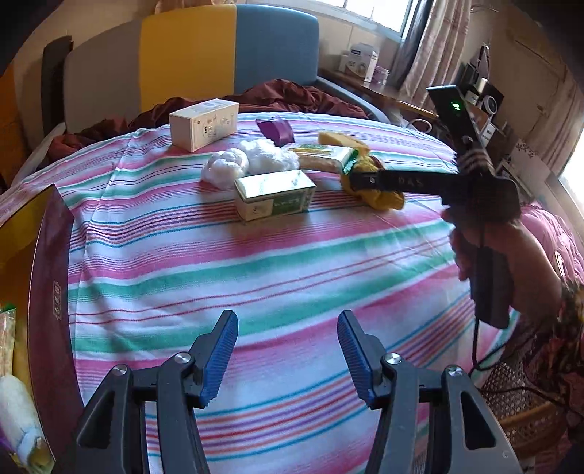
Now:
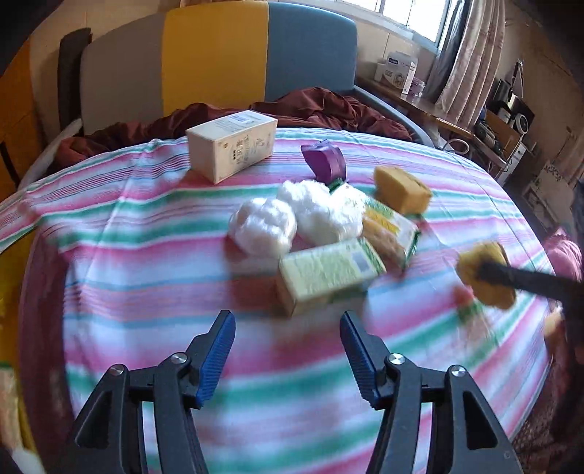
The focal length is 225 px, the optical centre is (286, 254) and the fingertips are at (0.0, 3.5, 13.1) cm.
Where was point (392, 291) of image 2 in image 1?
[332, 210]
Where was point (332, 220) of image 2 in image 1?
[274, 159]
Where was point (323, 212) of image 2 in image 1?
[267, 155]
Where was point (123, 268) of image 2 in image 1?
[122, 210]
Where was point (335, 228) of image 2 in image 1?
[276, 164]
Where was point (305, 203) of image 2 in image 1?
[255, 151]
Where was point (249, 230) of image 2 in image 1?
[214, 166]
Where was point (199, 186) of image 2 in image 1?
[179, 154]
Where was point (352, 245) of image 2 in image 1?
[291, 173]
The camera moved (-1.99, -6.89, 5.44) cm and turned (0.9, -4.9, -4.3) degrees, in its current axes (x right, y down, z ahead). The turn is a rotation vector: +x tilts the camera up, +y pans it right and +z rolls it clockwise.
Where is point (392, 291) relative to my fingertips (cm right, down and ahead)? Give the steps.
Match in image 1: (332, 210)
Lens distortion: small
With the camera's turn undone = (332, 210) rotated by (-0.9, 4.9, 4.3) degrees = (355, 217)
Shift in y = 217 - 291 = -74 px
Pixels from centre = 217 - 254 = -37 px
Depth = (focal length × move down - pixels from centre × move ahead) / shift = (225 × (-6.89) - (-37) × 5.44) / (-74) = (-1550.25 - (-201.28)) / (-74) = -1348.97 / (-74) = 18.2 cm
Right of the camera ≈ 9.4 cm
Down from the camera ≈ 3.2 cm
From the fingertips = (right, down, depth) - fingertips = (9.4, 3.2, 18.2) - (0.0, 3.5, 13.1) = (9.4, -0.3, 5.1) cm
If I closed now, would that point be between the fingertips? no
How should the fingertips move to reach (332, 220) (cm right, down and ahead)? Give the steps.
Match in image 1: (274, 159)
Lens distortion: too large to triangulate
Depth ≈ 16.5 cm
Right of the camera = (x - centre x) × depth / focal length = (332 - 286) × 16.5 / 225 = 3.4 cm
Down from the camera = (y - centre y) × depth / focal length = (220 - 254) × 16.5 / 225 = -2.5 cm
From the fingertips = (right, down, depth) - fingertips = (3.4, -2.5, 16.5) - (0.0, 3.5, 13.1) = (3.4, -6.0, 3.4) cm
If I closed now, would that point be between the fingertips? no
